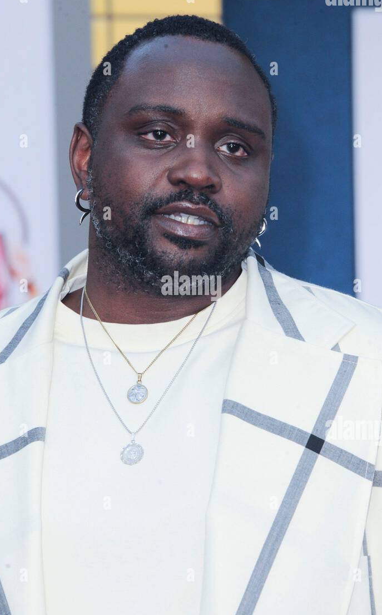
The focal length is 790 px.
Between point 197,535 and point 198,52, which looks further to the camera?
point 198,52

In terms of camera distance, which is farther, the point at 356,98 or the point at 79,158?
the point at 356,98

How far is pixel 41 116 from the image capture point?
11.5 feet

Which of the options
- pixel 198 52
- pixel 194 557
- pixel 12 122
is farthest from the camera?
pixel 12 122

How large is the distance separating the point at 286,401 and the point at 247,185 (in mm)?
536

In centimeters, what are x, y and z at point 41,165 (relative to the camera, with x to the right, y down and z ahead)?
(-66, -63, 350)

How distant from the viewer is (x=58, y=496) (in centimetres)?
176

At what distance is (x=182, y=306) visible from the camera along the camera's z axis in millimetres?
2043

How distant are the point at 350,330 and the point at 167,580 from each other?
0.72 meters

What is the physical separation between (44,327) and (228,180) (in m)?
0.60

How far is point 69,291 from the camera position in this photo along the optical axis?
7.56 ft

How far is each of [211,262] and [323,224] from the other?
1.82m

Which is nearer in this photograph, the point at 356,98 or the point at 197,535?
the point at 197,535

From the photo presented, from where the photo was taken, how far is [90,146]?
2.18 meters

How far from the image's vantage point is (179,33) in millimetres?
2065

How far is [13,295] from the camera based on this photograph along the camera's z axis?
355 centimetres

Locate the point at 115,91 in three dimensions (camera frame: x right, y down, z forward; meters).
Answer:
(-0.20, -0.57, 2.09)

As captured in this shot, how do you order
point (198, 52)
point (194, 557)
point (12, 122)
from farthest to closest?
1. point (12, 122)
2. point (198, 52)
3. point (194, 557)

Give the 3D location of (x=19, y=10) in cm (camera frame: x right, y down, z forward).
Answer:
(-76, -131, 349)

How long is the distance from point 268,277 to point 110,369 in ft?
1.61

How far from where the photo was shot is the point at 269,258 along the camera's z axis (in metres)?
3.63

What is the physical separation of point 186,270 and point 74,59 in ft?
6.26

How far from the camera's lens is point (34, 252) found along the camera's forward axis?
3523 millimetres
